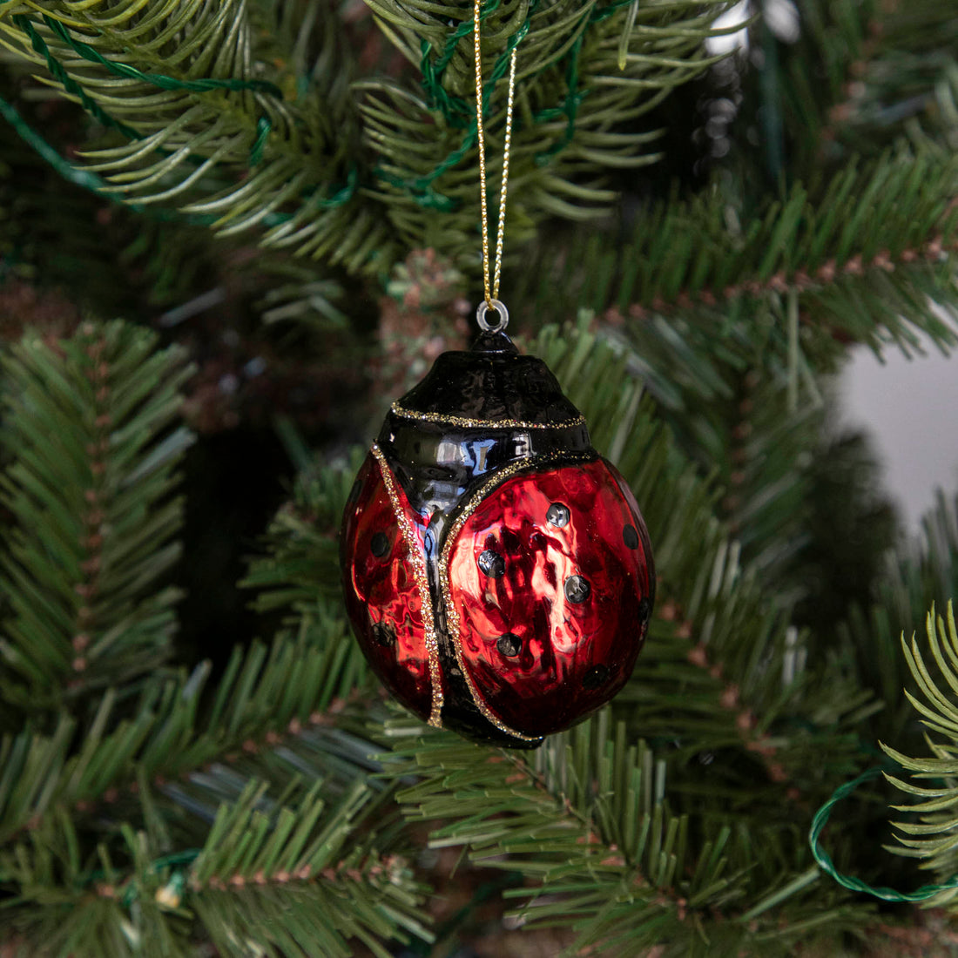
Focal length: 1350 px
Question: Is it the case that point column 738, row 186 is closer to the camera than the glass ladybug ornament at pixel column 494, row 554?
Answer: No

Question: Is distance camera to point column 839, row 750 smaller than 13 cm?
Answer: No

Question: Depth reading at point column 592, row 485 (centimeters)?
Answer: About 26.3 cm

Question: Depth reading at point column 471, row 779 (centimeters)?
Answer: About 28.1 cm

